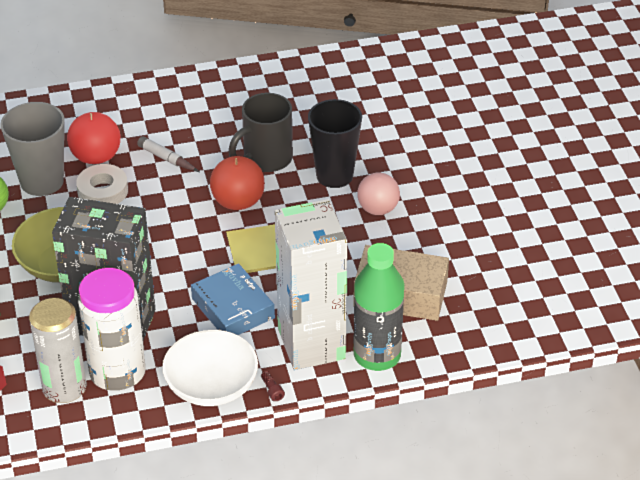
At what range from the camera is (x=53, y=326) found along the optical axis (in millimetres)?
1894

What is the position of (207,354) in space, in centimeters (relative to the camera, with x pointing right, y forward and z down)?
(-13.8, 203.1, 14.0)

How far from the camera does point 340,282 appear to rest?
6.364 ft

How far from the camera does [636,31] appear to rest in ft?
8.24

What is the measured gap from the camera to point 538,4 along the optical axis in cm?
367.0

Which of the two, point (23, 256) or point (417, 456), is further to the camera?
point (417, 456)

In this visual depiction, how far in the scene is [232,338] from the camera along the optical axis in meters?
2.02

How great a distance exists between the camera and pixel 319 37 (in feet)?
12.45

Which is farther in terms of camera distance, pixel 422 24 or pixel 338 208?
pixel 422 24

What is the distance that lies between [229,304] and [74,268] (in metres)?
0.20

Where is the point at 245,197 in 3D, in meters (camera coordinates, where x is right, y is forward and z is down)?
(-0.098, 2.190, -0.056)

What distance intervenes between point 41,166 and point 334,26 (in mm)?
1689

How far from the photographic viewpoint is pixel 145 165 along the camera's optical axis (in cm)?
229.5

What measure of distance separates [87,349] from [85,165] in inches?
16.01

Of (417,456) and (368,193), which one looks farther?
(417,456)

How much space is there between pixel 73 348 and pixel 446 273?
0.48 meters

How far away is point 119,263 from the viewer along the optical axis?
1.96 meters
